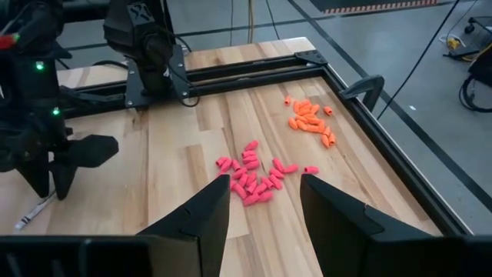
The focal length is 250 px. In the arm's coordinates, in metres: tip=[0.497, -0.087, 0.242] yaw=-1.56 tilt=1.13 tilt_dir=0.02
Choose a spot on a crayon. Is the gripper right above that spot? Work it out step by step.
Crayon: pixel (28, 215)
Where the gripper would land: below the picture
Gap right in the picture ≈ -0.324 m
Gap up in the picture ≈ 0.104 m
Picture right, in the arm's axes = (cos(yaw), sin(yaw)) = (cos(-1.56), sin(-1.56)) = (0.011, -1.000)
Picture up, in the arm's axes = (-sin(yaw), cos(yaw)) = (1.000, 0.011)
Move = gap right × picture right + gap up × picture up = -0.324 × (0.011, -1.000) + 0.104 × (1.000, 0.011) = (0.100, 0.325) m
Target = tip + move = (0.497, -0.087) + (0.100, 0.325) = (0.597, 0.238) m
Distance to move = √(0.100² + 0.325²) = 0.340 m
Lined up (within 0.02 m)? 0.340 ≥ 0.02, so no
